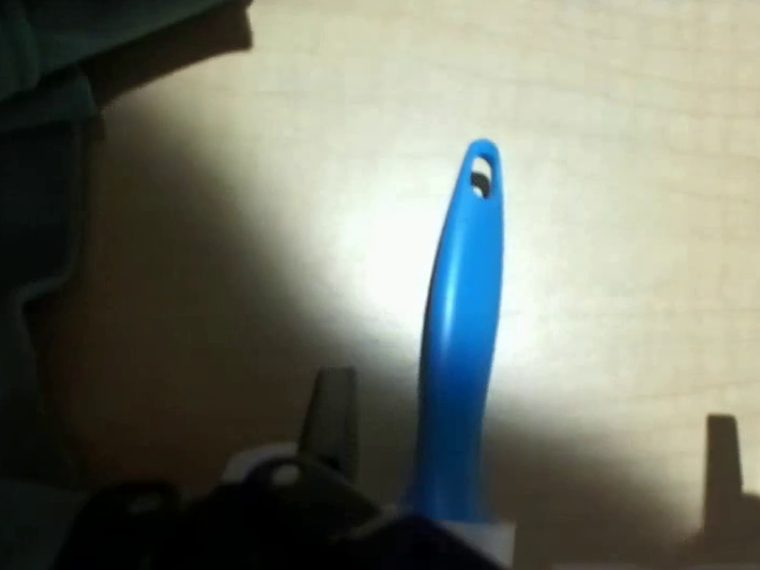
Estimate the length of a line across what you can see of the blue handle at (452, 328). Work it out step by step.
Physical size ≈ 1.7 cm
Opposite edges: (424, 327), (496, 332)
Size in pixels = sqrt((496 - 424)^2 + (332 - 327)^2) = 72 px
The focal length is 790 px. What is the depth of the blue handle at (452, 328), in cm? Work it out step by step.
Depth = focal length * physical size / size in pixels = 790 * 1.7 / 72 = 18.7 cm
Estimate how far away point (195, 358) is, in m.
0.187
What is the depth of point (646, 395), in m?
0.193
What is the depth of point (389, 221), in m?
0.196
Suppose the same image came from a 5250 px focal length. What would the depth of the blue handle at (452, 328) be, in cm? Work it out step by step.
Depth = focal length * physical size / size in pixels = 5250 * 1.7 / 72 = 124.0 cm
